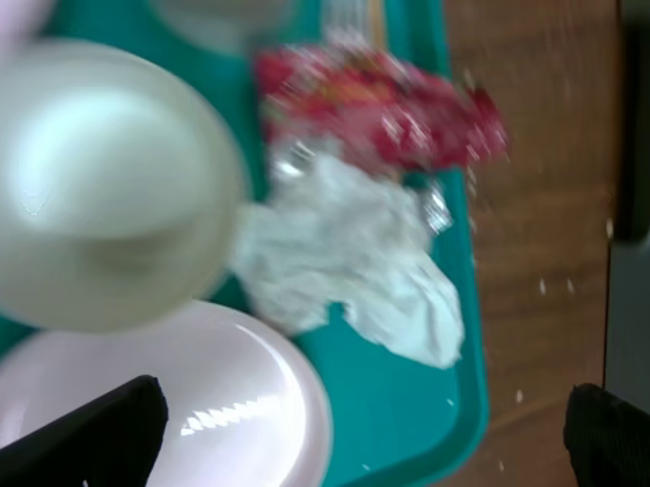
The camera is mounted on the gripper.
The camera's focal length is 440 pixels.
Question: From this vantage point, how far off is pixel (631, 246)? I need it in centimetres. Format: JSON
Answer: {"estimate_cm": 29.6}

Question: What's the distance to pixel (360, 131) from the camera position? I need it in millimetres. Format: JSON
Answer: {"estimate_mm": 215}

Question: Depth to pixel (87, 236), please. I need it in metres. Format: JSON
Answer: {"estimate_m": 0.232}

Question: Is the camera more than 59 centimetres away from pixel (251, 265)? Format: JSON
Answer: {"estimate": false}

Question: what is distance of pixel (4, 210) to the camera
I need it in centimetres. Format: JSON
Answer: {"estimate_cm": 21.0}

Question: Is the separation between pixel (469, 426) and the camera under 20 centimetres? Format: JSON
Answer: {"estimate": false}

